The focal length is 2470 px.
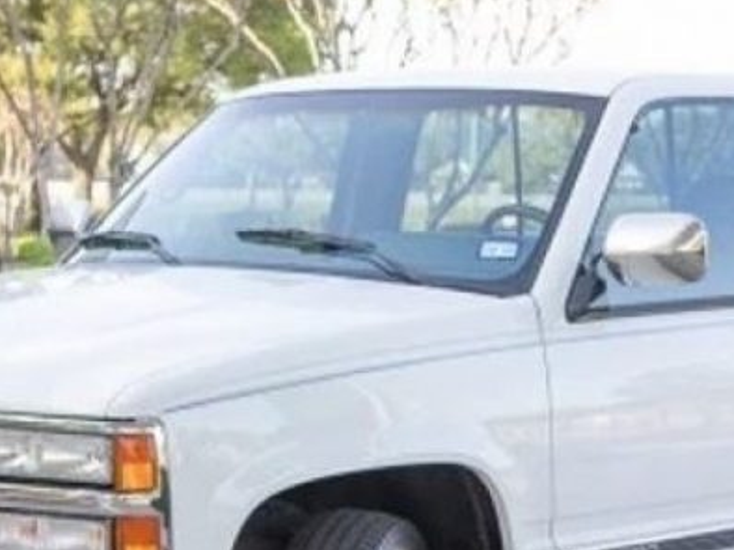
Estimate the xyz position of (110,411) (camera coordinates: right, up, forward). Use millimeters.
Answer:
(-543, -288, 5213)

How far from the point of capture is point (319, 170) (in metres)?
6.82

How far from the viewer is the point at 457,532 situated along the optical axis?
6.16 metres

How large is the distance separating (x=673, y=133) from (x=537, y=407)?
121cm

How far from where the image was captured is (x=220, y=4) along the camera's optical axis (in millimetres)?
42370

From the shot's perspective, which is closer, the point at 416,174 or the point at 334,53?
the point at 416,174

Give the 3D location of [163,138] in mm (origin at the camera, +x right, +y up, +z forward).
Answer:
(-4803, 3196, 58253)

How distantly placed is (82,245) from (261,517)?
1.54m

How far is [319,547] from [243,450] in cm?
37

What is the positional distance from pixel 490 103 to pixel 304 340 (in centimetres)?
144

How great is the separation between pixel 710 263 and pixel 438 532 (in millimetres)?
1218

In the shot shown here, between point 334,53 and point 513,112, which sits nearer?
point 513,112

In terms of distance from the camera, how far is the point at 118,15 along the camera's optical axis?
3888cm

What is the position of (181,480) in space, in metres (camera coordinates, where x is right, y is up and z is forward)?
(-0.40, -0.44, 5.25)

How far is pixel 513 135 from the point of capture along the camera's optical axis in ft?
22.0

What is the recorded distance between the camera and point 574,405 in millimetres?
6209

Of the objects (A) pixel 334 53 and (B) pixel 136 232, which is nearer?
(B) pixel 136 232

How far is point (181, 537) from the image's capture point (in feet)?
17.3

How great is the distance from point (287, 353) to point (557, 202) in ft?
3.96

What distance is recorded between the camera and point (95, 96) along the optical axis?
42.9m

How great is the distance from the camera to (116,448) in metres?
5.21
